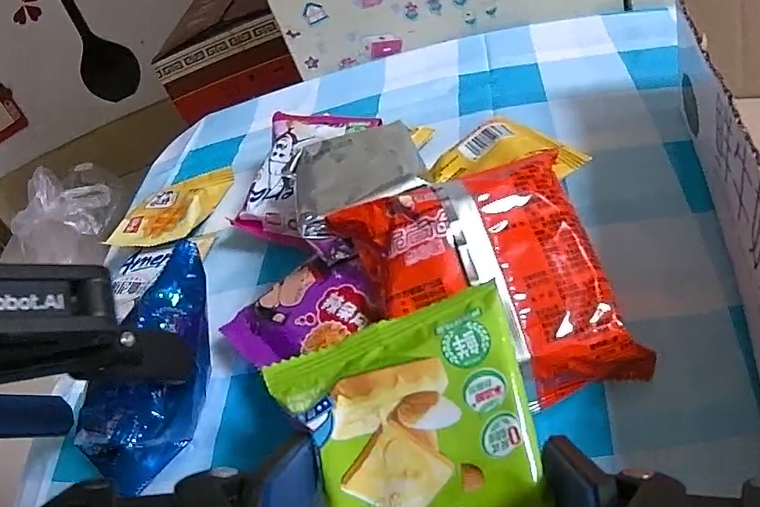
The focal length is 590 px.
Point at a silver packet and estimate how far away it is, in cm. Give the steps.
Location: (356, 172)
Edge pixels: (293, 193), (413, 143)
Size in pixels = sqrt((413 - 293)**2 + (193 - 143)**2) = 130 px
Physical size ~ 5.7 cm
Distance from the camera = focal length * physical size / size in pixels = 590 * 5.7 / 130 = 25.9 cm
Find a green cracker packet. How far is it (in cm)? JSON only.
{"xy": [426, 431], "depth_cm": 12.4}
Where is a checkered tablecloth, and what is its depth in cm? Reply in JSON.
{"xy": [638, 157], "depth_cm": 27.9}
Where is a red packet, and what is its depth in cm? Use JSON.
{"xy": [544, 273], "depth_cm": 19.3}
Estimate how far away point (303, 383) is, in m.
0.13
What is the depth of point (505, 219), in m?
0.20
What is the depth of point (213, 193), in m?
0.35
